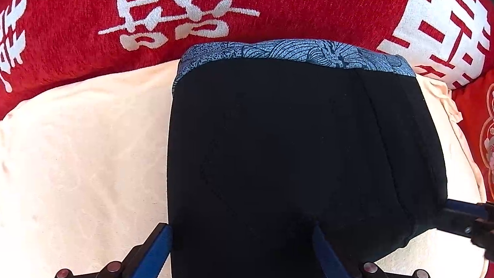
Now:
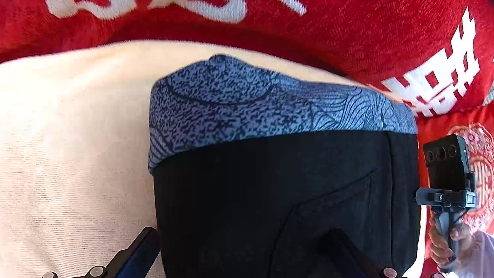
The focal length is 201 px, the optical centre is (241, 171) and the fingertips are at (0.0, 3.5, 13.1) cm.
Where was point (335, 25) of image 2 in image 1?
[285, 13]
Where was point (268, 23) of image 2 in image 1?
[244, 29]
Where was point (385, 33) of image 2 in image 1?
[331, 0]
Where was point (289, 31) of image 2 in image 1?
[260, 28]
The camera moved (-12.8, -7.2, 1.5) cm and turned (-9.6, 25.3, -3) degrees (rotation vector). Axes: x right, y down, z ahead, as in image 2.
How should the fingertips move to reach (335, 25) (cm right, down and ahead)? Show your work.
Same point in image 1: (285, 13)
Lens distortion: too large to triangulate
Depth ≈ 12.6 cm
Right of the camera ≈ 8.1 cm
Down from the camera ≈ -12.6 cm
From the fingertips = (right, down, depth) - fingertips = (8.1, -12.6, 12.6) - (0.0, 3.5, 13.1) = (8.1, -16.1, -0.5) cm
Between the fingers? no
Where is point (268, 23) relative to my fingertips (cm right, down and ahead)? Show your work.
Same point in image 1: (244, 29)
Lens distortion: too large to triangulate
Depth ≈ 12.8 cm
Right of the camera ≈ 2.2 cm
Down from the camera ≈ -11.8 cm
From the fingertips = (right, down, depth) - fingertips = (2.2, -11.8, 12.8) - (0.0, 3.5, 13.1) = (2.2, -15.3, -0.3) cm
Between the fingers? no
